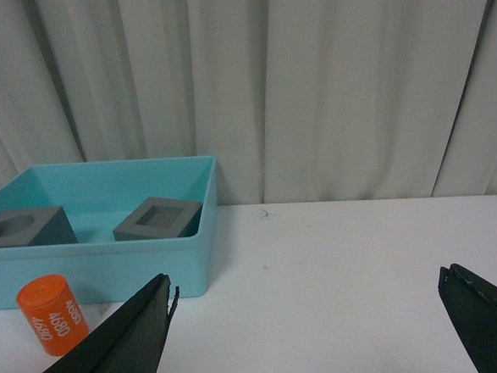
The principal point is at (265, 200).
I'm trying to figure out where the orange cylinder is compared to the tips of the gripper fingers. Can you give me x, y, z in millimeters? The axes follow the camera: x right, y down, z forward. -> (-225, 79, 232)
